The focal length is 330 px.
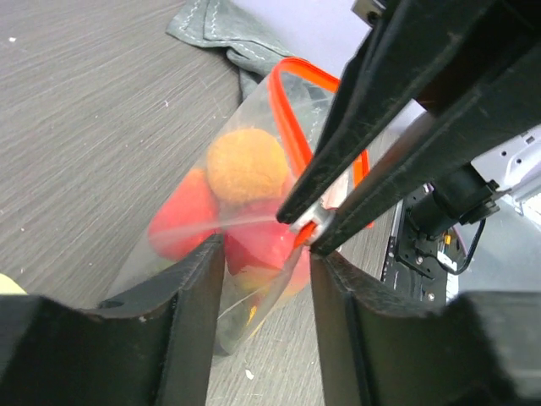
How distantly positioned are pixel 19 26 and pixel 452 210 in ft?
2.180

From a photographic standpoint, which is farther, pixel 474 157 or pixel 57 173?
pixel 57 173

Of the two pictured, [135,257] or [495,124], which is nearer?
[495,124]

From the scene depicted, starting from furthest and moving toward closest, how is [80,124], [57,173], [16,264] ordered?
[80,124]
[57,173]
[16,264]

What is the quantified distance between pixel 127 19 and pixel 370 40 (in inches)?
23.18

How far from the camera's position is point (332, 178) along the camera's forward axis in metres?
0.099

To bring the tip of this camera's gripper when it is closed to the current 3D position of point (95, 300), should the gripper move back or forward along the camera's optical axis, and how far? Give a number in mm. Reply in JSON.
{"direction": "forward", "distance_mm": 153}

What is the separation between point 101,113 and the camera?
429 mm

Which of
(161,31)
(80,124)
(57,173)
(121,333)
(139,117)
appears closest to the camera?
(121,333)

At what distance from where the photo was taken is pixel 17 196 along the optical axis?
32.8 cm

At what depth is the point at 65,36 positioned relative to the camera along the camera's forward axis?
19.02 inches

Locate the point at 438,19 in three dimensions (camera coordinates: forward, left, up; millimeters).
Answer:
(76, -39, 43)

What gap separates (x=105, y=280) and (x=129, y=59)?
1.186ft

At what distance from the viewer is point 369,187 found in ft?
0.318

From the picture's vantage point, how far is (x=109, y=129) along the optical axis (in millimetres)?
419

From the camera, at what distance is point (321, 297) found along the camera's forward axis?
3.53 inches

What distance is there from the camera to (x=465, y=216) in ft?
1.534

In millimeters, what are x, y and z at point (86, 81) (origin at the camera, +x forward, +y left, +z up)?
(450, 253, 168)

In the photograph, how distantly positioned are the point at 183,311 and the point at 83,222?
0.325 meters

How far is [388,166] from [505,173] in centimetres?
40.8

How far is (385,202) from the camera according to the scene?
9.7 cm

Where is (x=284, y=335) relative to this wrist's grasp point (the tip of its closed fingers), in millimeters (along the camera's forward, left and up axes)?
(207, -17, -124)

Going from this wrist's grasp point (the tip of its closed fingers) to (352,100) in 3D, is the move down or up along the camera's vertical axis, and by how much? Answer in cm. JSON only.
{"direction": "up", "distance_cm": 4.7}

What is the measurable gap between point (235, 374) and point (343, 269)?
26.3cm

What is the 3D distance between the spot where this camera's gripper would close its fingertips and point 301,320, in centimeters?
25.6

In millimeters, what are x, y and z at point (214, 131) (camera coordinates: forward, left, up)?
(495, 84, 109)
